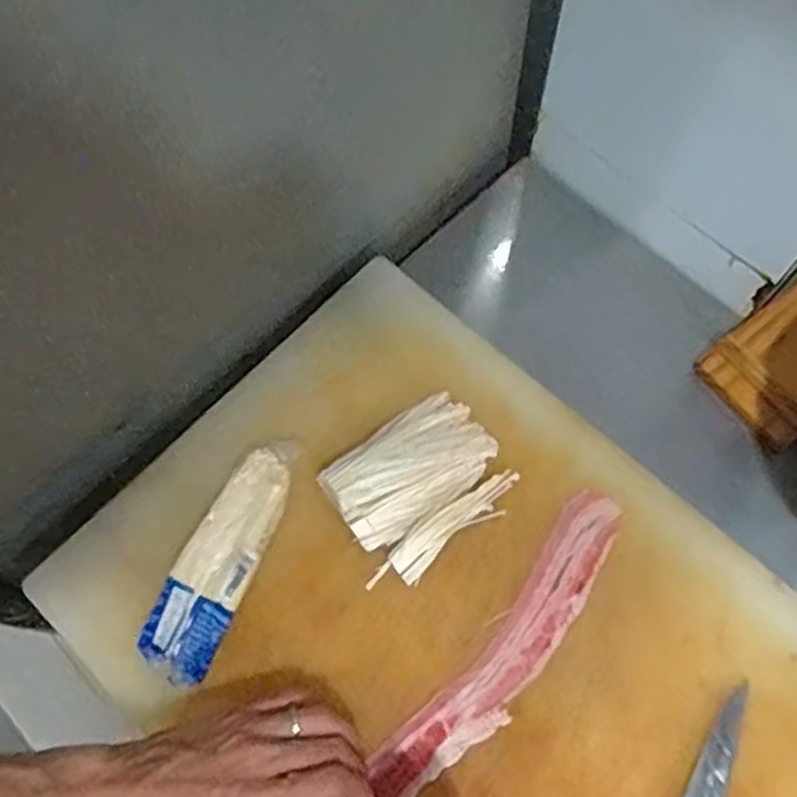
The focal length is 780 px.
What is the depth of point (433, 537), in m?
0.586
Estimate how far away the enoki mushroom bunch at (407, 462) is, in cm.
59.5
